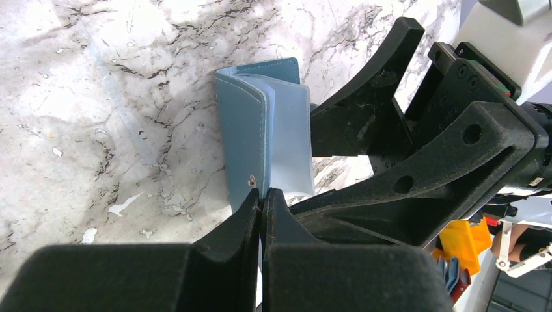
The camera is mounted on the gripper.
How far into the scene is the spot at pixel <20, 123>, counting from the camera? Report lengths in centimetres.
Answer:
12.3 centimetres
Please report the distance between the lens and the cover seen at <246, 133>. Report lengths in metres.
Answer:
0.151 metres
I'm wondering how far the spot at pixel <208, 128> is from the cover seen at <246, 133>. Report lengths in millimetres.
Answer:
51 millimetres
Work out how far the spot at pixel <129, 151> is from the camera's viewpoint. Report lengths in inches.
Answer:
6.2 inches
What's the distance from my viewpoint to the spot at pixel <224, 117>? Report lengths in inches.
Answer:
7.1 inches
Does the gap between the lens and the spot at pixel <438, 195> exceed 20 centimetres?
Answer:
No
